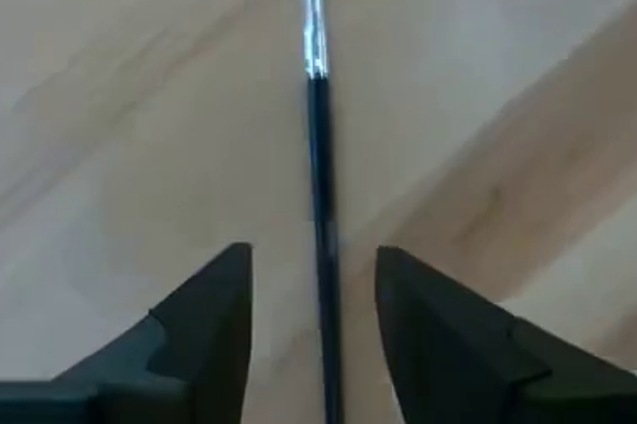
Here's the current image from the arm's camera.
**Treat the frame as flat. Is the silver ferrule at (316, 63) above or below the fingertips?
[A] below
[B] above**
B

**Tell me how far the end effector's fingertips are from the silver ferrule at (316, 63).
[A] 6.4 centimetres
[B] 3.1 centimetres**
A

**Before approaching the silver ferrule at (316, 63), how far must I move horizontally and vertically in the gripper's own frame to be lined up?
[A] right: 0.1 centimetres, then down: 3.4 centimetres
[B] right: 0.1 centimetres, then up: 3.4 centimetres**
B

